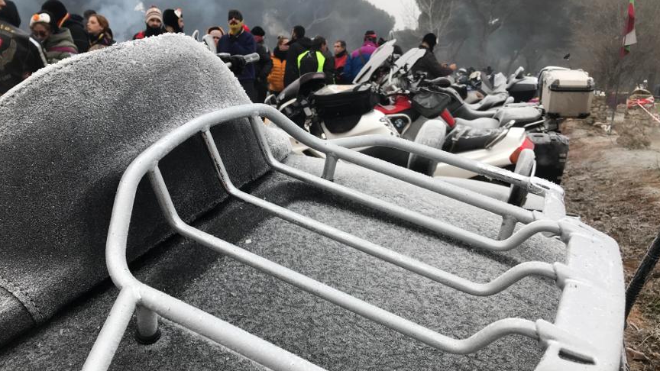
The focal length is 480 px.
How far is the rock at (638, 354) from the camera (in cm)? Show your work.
Edges: (626, 351), (649, 359)
Real size ≈ 11.9 cm
Apparent size = sqrt((649 - 626)^2 + (359 - 351)^2) = 24 px
Depth = focal length * real size / apparent size = 480 * 11.9 / 24 = 238.0 cm
